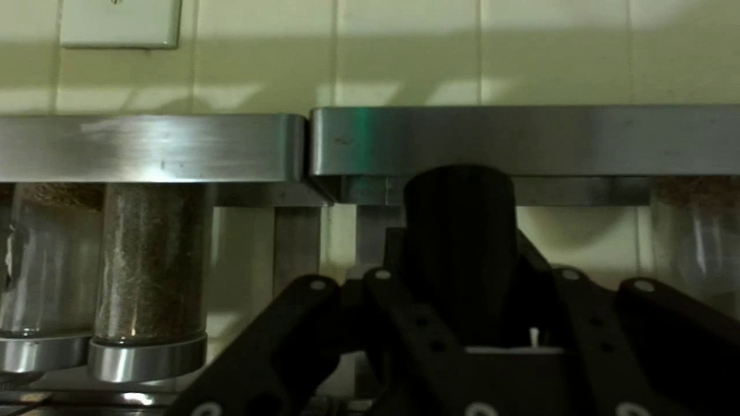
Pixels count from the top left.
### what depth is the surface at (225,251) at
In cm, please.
24.1

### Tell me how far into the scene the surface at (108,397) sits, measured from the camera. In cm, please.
23.3

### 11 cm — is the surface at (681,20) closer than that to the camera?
No

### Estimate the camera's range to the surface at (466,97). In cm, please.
24.5

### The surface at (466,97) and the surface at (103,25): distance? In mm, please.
221

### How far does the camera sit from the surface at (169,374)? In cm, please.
17.0

